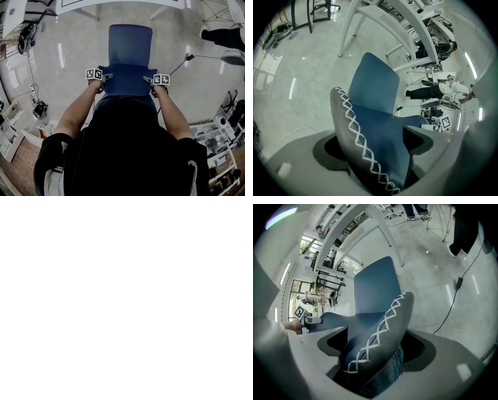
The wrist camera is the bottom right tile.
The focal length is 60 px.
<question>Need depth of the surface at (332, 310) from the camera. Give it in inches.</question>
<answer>~78.8 inches</answer>
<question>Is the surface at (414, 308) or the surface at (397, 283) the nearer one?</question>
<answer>the surface at (397, 283)</answer>
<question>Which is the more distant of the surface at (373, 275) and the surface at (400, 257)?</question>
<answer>the surface at (400, 257)</answer>
